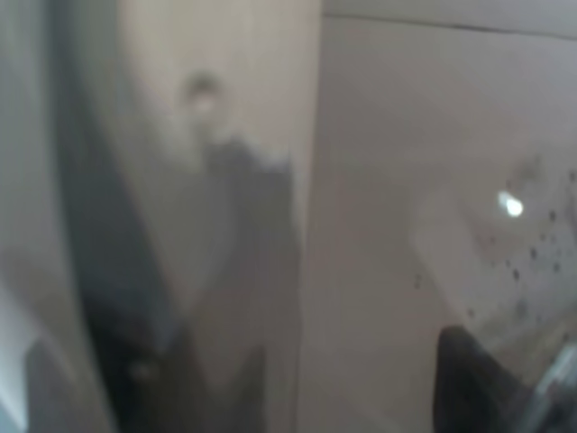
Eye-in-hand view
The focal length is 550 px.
(1) Say how far the spot at [334, 96] is from the spot at [335, 34]. In metres, please. Answer in a sentence.
Solution: It's about 0.051 meters.
(2) What's the distance between the spot at [480, 135] and the spot at [441, 140], in metres? Tell me briefly.
Solution: Estimated: 0.033 meters.
(3) what is distance of the spot at [409, 142] to the camera
In metres, please. Tell me briefly.
Solution: Approximately 0.442 meters.
(4) How far into the scene is the spot at [358, 316], counting from the camera, in metres? Tell me briefly.
Solution: Roughly 0.418 meters.
(5) What's the distance from my viewpoint to the spot at [480, 135], in metres? Tell me briefly.
Solution: 0.450 meters.
(6) depth of the spot at [334, 96]
In metres, please. Answer in a sentence.
Solution: It's roughly 0.439 meters from the lens.
